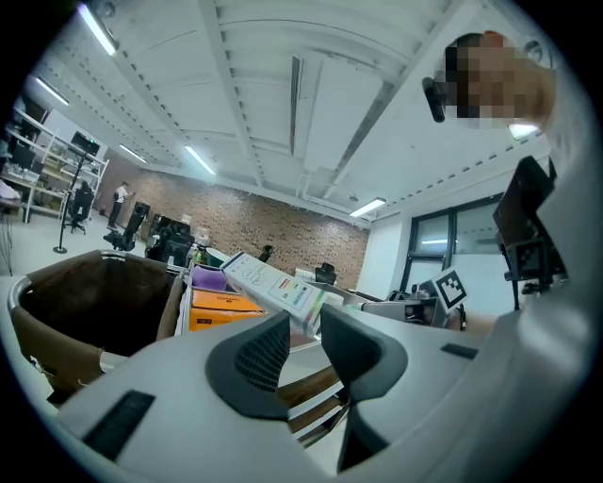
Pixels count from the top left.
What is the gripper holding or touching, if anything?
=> A white box with coloured print
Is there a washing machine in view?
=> No, there is no washing machine in view.
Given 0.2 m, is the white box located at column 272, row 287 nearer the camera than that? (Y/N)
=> Y
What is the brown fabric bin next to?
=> An orange box
